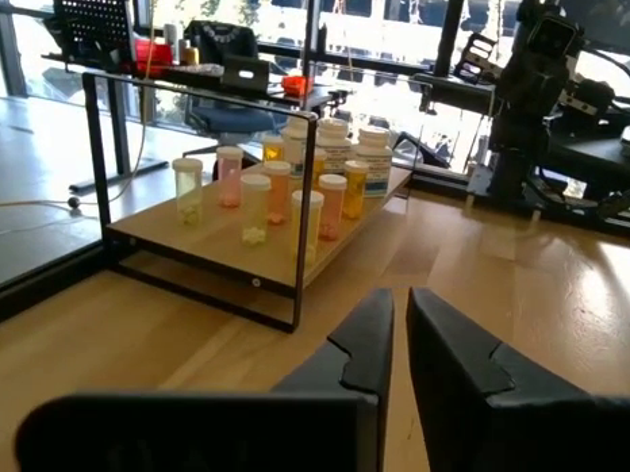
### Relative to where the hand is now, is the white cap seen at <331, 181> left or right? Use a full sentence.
For alignment with the white cap seen at <331, 181>, the direction of travel is left.

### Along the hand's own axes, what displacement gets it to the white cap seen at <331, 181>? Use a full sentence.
Go 3.8 centimetres to the left, 4.2 centimetres down and 31.1 centimetres forward.

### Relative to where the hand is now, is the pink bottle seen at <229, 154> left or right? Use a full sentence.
For alignment with the pink bottle seen at <229, 154>, the direction of travel is left.

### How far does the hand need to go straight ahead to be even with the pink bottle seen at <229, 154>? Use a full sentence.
Measured along the approach axis, the fingertips are short of the pink bottle seen at <229, 154> by 36.2 centimetres.

